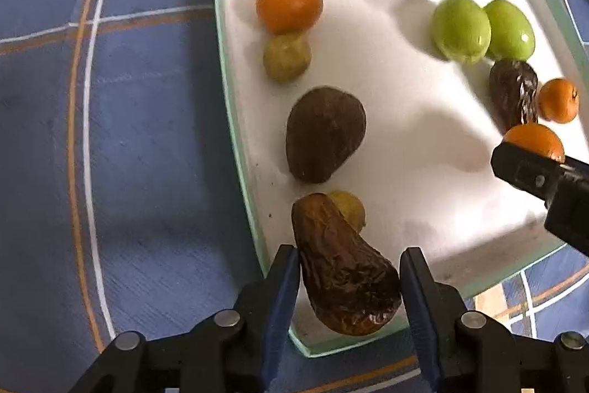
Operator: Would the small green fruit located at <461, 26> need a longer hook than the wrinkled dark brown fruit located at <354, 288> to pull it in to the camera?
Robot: Yes
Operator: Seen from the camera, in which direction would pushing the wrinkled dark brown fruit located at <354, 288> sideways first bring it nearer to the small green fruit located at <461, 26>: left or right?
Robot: Right
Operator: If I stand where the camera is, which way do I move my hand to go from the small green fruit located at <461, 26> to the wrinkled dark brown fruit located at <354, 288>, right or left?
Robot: Left
